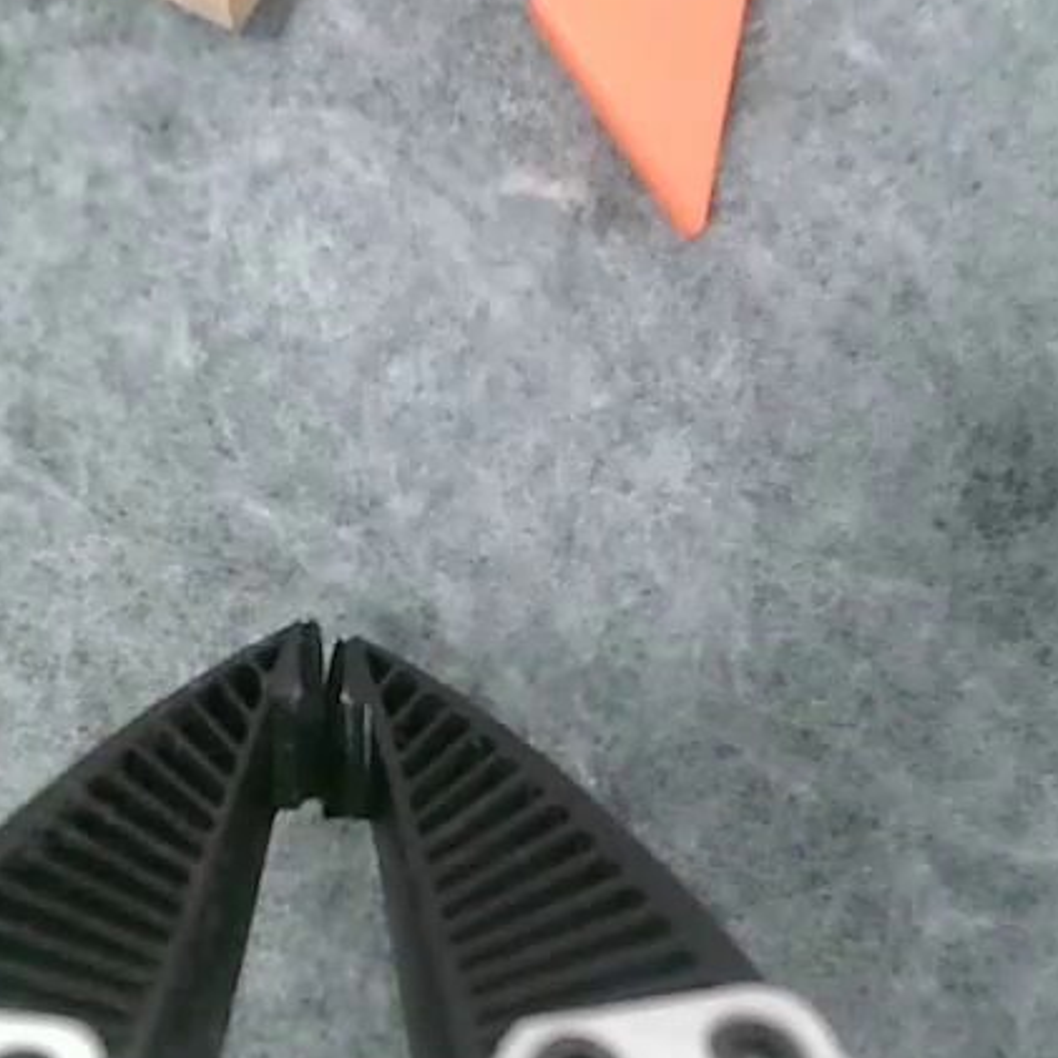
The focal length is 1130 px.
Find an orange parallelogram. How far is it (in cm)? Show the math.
Pixel: (654, 8)
Edge pixels: (536, 26), (734, 60)
Size in pixels = sqrt((734 - 536)**2 + (60 - 26)**2) = 201 px
Actual size ~ 2.7 cm
Depth = focal length * actual size / size in pixels = 1130 * 2.7 / 201 = 15.2 cm
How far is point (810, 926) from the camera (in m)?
0.154
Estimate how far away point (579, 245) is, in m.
0.159
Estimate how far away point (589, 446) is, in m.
0.157
